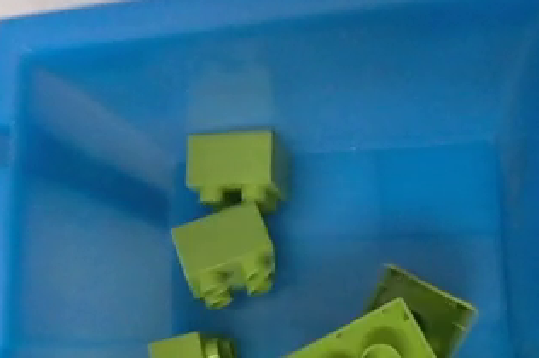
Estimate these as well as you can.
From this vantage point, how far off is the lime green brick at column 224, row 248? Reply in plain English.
Somewhere near 0.232 meters.

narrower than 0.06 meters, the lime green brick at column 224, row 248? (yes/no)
yes

